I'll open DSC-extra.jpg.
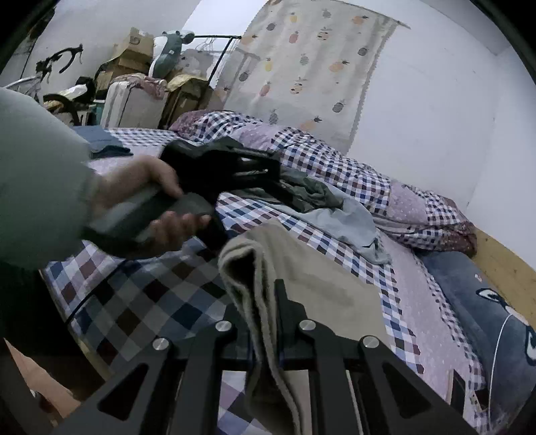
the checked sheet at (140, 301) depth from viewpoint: 0.18 metres
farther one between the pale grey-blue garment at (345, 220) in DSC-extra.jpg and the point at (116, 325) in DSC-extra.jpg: The pale grey-blue garment at (345, 220) in DSC-extra.jpg
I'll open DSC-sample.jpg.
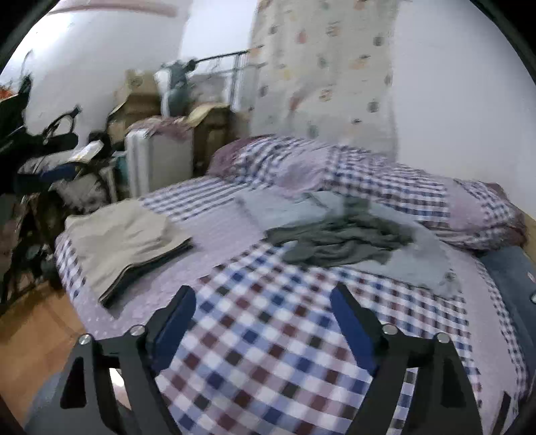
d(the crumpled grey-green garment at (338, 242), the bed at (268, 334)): 0.36 metres
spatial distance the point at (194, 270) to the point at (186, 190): 0.54 metres
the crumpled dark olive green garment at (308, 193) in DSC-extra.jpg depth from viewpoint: 0.66 metres
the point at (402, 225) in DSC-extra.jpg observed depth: 0.84 metres
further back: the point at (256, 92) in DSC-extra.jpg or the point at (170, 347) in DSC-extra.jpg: The point at (256, 92) in DSC-extra.jpg
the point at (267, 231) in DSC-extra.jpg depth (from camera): 0.29 metres
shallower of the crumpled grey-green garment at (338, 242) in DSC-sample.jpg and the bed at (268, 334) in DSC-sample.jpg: The bed
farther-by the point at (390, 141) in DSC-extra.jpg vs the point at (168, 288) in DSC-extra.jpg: 0.92 metres
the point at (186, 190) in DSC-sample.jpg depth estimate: 0.85 metres
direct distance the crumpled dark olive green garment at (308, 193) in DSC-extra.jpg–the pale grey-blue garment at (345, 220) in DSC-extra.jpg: 0.16 metres
